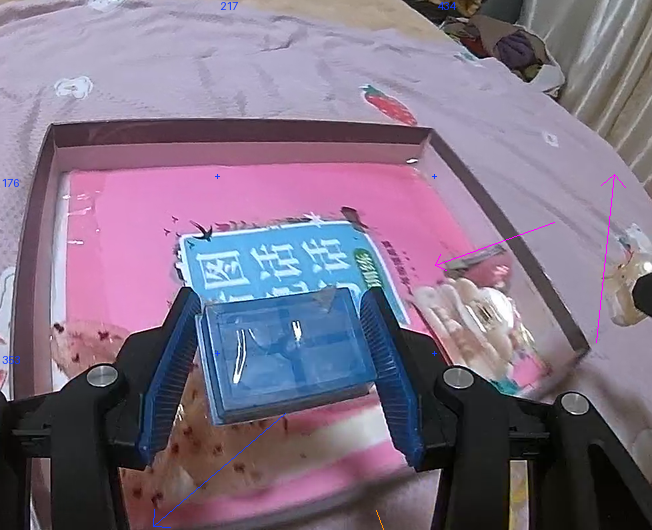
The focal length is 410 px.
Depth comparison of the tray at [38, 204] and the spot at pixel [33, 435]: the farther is the tray at [38, 204].
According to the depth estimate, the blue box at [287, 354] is 10.5 centimetres from the camera.
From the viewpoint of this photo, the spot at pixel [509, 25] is 139.2 centimetres away.
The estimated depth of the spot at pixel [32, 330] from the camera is 14.4 centimetres.
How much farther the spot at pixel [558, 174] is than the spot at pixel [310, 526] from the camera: 28.1 centimetres.
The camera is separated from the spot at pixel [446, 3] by 144.3 centimetres.
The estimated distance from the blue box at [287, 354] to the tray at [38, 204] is 16.4 centimetres.
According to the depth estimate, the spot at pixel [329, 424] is 19.1 centimetres from the camera.
